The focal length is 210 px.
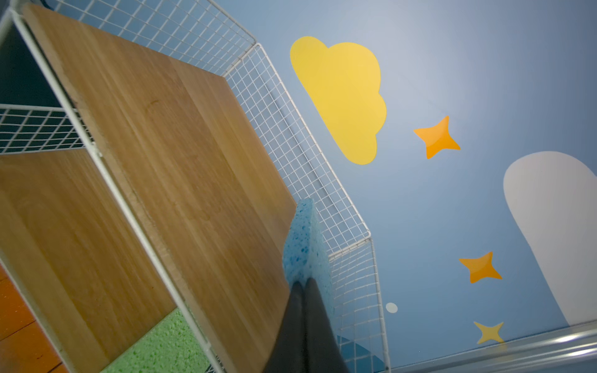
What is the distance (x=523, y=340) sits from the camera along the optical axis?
417 millimetres

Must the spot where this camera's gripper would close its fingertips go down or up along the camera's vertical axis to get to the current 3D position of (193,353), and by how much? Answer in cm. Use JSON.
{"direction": "down", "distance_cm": 13.7}

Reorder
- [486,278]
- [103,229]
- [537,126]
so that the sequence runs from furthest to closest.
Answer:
[486,278] > [537,126] > [103,229]

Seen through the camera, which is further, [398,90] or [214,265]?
[398,90]

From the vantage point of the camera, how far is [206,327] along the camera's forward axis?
0.404 ft

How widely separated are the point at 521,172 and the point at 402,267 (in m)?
0.260

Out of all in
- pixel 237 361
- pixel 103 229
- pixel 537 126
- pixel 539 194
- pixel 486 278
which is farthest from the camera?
pixel 486 278

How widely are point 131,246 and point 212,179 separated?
0.165 metres

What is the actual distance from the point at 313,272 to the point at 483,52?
1.360 feet

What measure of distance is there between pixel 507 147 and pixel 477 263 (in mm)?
214

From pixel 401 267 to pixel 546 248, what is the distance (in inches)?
9.50

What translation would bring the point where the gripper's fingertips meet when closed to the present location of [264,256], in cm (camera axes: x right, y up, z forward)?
(-3.1, -2.2, 9.4)

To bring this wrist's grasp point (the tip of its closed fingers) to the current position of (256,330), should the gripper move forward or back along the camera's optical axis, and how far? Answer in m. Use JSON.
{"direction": "forward", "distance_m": 0.052}

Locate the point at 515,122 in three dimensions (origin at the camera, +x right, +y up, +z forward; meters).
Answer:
(0.344, 0.070, 0.335)

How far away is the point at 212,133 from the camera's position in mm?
213

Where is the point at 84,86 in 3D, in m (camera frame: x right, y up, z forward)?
(-0.132, 0.047, 0.128)

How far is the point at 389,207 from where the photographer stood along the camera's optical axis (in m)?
0.418

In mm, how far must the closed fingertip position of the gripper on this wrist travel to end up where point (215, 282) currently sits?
72

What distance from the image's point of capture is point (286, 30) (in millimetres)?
382

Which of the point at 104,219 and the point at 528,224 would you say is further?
the point at 528,224

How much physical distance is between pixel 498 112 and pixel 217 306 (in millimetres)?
456

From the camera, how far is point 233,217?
0.181 m

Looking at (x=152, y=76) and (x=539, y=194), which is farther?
(x=539, y=194)

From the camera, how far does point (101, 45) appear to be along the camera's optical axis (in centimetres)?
15.1

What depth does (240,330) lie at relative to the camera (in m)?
0.137

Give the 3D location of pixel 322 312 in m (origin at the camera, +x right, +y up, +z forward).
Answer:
(0.008, -0.045, 0.071)

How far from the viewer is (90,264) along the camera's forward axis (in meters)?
0.215
